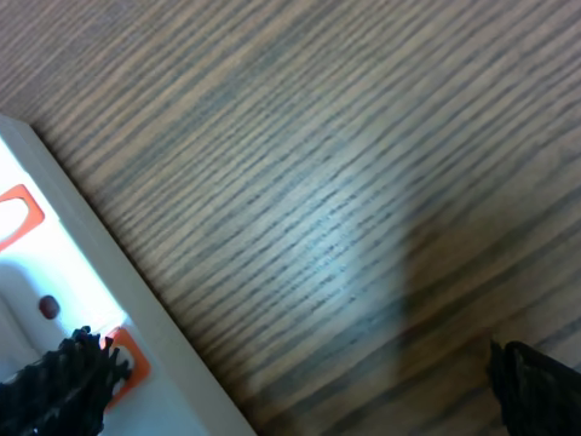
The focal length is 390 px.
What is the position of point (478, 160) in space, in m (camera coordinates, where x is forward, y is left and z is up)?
(0.104, -0.051, 0.016)

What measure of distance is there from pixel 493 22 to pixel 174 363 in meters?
0.129

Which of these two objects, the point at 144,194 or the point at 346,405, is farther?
the point at 144,194

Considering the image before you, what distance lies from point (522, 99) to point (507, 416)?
8.0cm

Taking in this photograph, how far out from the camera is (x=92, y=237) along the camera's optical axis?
12.3 cm

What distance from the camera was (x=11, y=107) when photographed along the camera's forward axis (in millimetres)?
149

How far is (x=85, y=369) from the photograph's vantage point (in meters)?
0.084

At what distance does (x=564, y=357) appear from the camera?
0.095m

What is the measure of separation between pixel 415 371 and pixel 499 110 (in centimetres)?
7.4

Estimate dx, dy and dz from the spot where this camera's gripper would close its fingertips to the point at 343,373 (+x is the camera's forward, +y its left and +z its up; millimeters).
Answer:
(15, -10, -9)

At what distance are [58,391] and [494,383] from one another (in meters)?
0.097

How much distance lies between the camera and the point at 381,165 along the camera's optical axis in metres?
0.111

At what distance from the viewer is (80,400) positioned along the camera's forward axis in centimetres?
8.3

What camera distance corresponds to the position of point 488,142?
4.07 inches

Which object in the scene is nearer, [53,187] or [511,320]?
[511,320]

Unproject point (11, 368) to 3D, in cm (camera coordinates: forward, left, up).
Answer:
(9.2, 6.4, -3.4)

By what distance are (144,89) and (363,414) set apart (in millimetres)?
123

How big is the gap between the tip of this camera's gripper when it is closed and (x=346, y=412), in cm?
2.6

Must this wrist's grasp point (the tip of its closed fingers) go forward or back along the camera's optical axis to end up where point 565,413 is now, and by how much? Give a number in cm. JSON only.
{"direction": "back", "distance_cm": 2.5}

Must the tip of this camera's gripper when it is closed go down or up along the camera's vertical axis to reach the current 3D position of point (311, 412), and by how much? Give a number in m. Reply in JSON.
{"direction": "down", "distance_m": 0.021}

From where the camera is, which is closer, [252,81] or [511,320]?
[511,320]

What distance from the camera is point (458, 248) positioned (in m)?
0.104

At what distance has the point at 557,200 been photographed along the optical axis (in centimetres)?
9.8

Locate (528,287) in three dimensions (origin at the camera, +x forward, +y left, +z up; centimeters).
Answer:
(9.8, -6.2, -1.8)

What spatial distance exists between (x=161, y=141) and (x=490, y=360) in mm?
117
